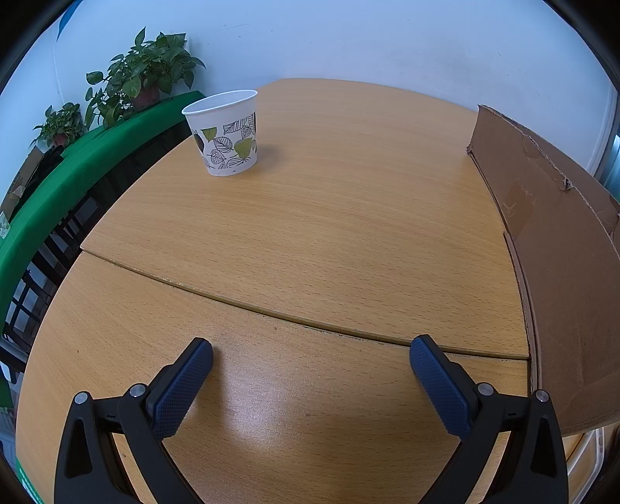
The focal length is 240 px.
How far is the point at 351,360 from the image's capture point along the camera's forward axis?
107 mm

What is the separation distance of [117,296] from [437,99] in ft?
2.776

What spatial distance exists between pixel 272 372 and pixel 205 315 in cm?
5.0

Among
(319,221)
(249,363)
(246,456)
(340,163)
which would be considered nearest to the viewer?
(246,456)

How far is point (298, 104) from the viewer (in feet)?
1.162

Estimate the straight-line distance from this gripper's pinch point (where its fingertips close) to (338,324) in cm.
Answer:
2.1

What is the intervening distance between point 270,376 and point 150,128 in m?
0.834

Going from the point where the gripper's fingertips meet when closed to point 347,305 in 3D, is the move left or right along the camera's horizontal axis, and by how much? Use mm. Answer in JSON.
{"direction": "right", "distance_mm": 20}

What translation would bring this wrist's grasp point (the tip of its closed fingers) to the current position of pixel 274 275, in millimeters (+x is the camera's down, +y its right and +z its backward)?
(-31, -20, -5)

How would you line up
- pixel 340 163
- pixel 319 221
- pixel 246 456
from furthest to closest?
1. pixel 340 163
2. pixel 319 221
3. pixel 246 456

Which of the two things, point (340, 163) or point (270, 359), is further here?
point (340, 163)

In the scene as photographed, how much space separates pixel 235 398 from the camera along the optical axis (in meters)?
0.096

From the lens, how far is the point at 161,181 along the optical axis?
20.8 centimetres

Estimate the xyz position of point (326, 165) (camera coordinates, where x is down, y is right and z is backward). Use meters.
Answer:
(-0.095, 0.015, -0.207)

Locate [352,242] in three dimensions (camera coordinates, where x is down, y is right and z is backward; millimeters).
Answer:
(-16, 27, -149)

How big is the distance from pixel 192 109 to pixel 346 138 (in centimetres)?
17.3

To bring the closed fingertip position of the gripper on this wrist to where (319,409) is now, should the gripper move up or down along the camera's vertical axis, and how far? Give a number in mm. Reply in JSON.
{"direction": "down", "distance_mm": 28}

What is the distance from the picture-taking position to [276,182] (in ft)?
0.626

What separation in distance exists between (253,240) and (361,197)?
0.089 meters

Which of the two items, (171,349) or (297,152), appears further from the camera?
(297,152)

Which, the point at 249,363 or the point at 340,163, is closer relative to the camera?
the point at 249,363

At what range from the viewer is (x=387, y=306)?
0.122m

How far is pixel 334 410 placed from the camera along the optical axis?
93 millimetres

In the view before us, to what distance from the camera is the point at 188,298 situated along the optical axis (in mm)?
128

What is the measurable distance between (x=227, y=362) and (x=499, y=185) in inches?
10.79

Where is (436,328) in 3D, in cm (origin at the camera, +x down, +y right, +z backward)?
(3.3, 6.8, -11.3)

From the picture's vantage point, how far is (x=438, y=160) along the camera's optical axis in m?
0.227
